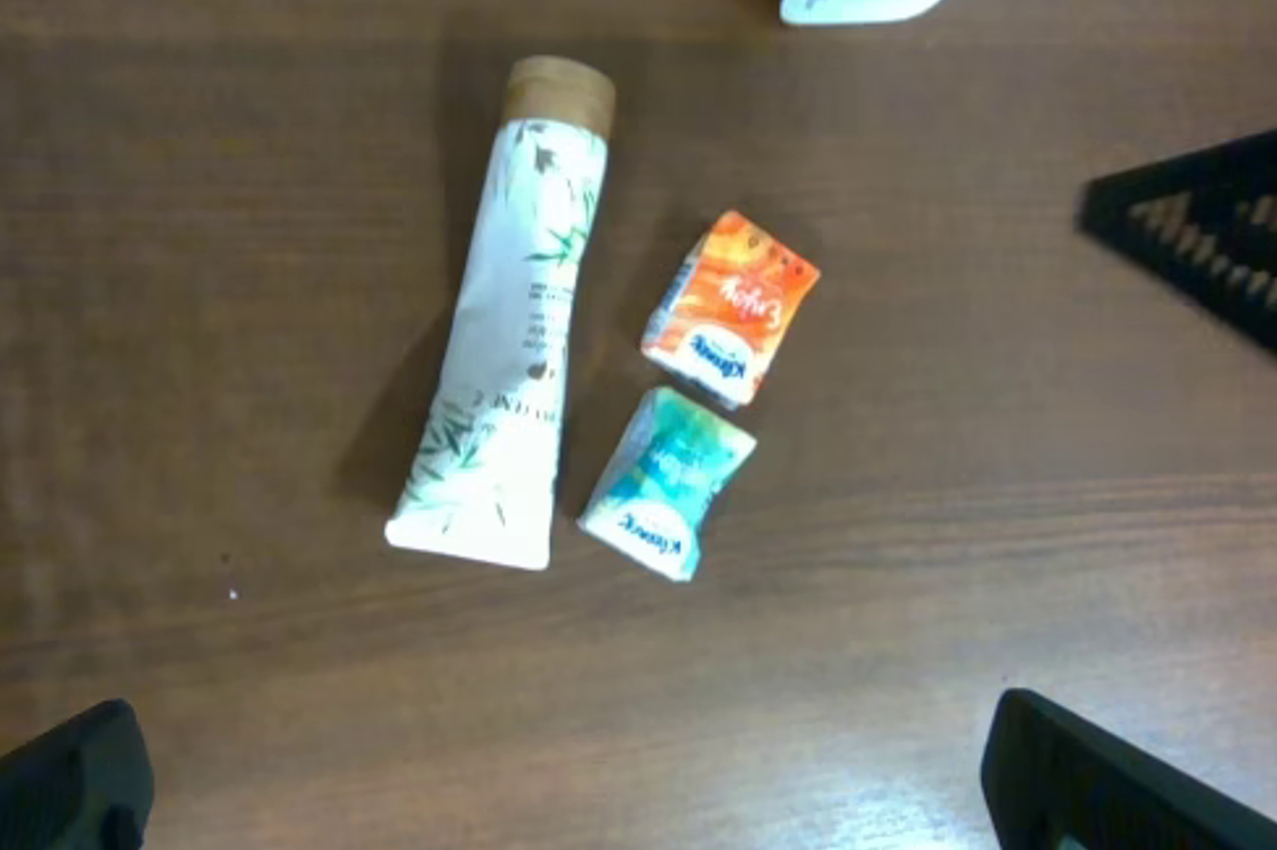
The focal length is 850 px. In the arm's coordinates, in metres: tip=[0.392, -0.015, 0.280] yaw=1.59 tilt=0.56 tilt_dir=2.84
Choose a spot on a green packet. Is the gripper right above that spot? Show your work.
Green packet: pixel (684, 451)
Where the gripper would land: (442, 567)
Offset right in the image ≈ 0.100 m
Offset up in the image ≈ 0.052 m
Image right, in the arm's axes = (cos(yaw), sin(yaw)) = (cos(1.59), sin(1.59)) = (-0.019, 1.000)
Image up, in the arm's axes = (-sin(yaw), cos(yaw)) = (-1.000, -0.019)
Move = offset right * image right + offset up * image up = 0.100 * (-0.019, 1.000) + 0.052 * (-1.000, -0.019) = (-0.054, 0.099) m
Goal = tip + move = (0.392, -0.015) + (-0.054, 0.099) = (0.338, 0.084) m
Distance to move = sqrt((-0.054)^2 + 0.099^2) = 0.113 m
Lined up (within 0.02 m)? 0.113 >= 0.02, so no
